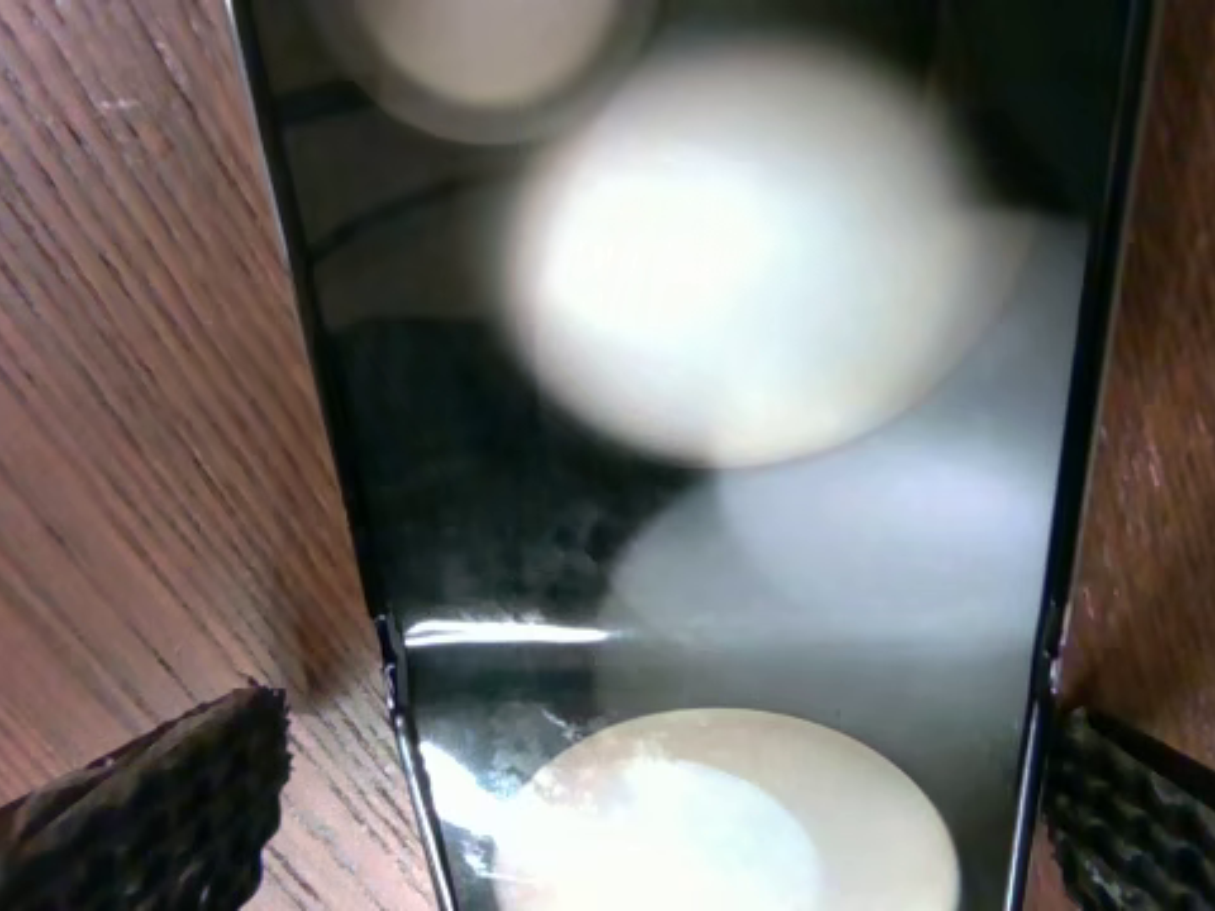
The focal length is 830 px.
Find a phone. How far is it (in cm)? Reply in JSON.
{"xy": [646, 555], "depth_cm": 8.1}
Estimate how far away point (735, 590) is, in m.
0.082
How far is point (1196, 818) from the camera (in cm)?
7.3
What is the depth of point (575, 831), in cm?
9.6
